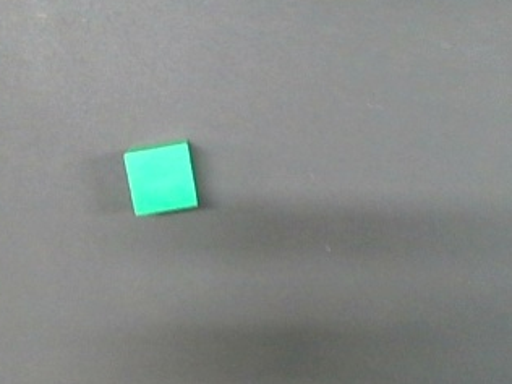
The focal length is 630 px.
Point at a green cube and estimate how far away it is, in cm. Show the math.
Location: (159, 170)
Endpoints: (128, 183), (193, 173)
Size in pixels = √((193 - 128)² + (183 - 173)²) = 66 px
Real size ≈ 3.6 cm
Distance = focal length × real size / size in pixels = 630 × 3.6 / 66 = 34.4 cm
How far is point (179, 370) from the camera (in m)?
0.400
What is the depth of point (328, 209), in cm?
37.6
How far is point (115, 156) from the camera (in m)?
0.367
